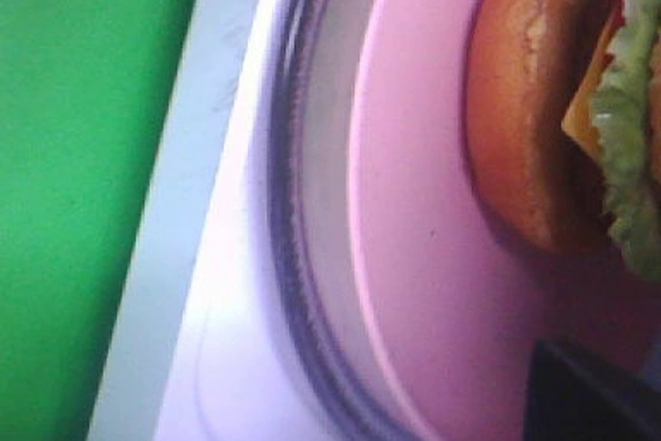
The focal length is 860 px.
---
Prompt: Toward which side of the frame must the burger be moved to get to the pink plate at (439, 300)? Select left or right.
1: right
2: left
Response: 2: left

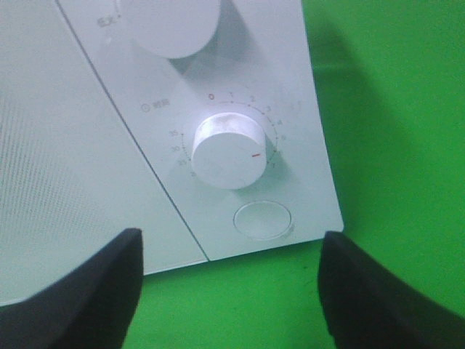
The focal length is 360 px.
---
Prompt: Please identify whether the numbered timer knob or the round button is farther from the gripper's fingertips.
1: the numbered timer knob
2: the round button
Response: 2: the round button

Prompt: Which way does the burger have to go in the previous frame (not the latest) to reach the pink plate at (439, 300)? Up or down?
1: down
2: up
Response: 1: down

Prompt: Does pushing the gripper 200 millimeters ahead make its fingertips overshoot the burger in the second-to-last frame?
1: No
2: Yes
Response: 2: Yes

